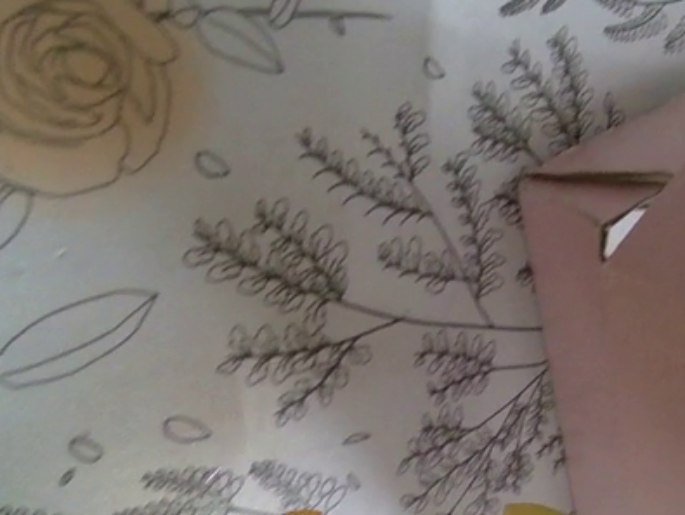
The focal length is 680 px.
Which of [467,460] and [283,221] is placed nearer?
[283,221]

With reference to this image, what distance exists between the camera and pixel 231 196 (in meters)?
0.093

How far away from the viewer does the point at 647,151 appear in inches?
4.28

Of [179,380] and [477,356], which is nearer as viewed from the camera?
[179,380]

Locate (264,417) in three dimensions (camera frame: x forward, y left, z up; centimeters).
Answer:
(10.2, 1.2, -2.4)

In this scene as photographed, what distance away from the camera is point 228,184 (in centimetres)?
9.2

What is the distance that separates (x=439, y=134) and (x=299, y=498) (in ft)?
0.206

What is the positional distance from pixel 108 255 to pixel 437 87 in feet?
0.178

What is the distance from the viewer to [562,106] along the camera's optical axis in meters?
0.120

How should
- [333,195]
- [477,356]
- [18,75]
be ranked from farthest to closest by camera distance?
[477,356]
[333,195]
[18,75]

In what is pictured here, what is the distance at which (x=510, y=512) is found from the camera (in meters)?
0.084

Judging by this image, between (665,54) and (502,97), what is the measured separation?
0.044m

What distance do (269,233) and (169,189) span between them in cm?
1.5

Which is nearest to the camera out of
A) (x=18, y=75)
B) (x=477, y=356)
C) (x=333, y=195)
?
(x=18, y=75)

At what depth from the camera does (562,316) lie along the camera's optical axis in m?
0.118

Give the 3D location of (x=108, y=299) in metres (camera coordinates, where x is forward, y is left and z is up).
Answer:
(0.087, 0.029, -0.005)

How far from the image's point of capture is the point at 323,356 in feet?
0.345

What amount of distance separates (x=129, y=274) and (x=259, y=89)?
0.096ft

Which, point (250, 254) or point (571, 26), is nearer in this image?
point (250, 254)

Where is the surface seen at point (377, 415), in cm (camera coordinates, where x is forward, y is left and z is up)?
(11.3, -0.6, -2.7)

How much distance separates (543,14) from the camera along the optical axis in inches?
4.45

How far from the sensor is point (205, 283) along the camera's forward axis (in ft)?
0.306

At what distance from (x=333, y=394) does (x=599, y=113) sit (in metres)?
0.072
